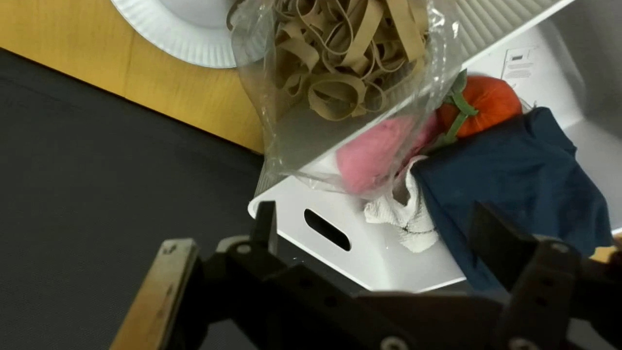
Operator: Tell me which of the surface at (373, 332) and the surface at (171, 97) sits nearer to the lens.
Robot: The surface at (373, 332).
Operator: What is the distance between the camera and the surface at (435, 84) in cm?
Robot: 27.4 cm.
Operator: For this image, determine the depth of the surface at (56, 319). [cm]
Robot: 39.3 cm.
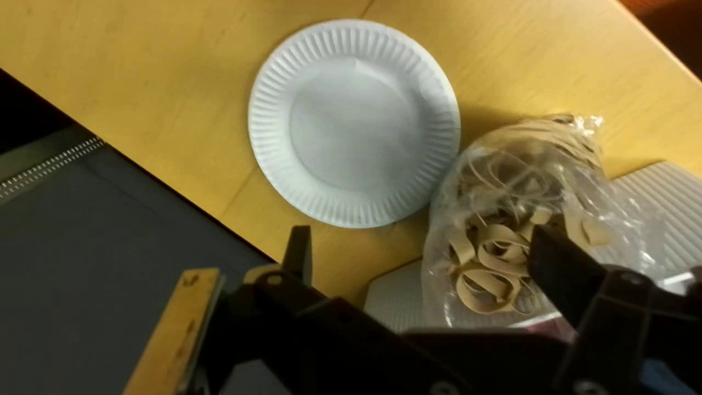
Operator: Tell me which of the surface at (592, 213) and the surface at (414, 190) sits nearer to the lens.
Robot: The surface at (592, 213).
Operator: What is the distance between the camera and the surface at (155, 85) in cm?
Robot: 46.3 cm.
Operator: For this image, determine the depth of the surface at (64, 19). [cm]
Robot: 44.5 cm.
